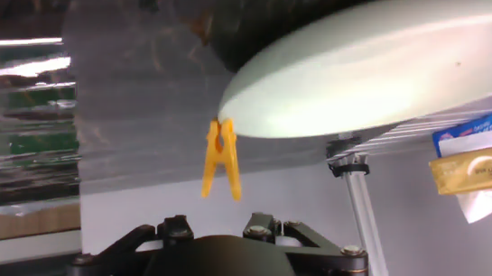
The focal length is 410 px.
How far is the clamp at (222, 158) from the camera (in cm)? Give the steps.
Actual size ≈ 2.2 cm
Edges: (205, 157), (237, 160)
Size in pixels = √((237 − 205)² + (160 − 157)²) = 32 px
Distance from the camera = focal length × actual size ÷ size in pixels = 410 × 2.2 ÷ 32 = 28.2 cm
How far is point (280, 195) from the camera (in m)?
0.923
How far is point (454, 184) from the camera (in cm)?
58.1
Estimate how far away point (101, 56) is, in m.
0.210
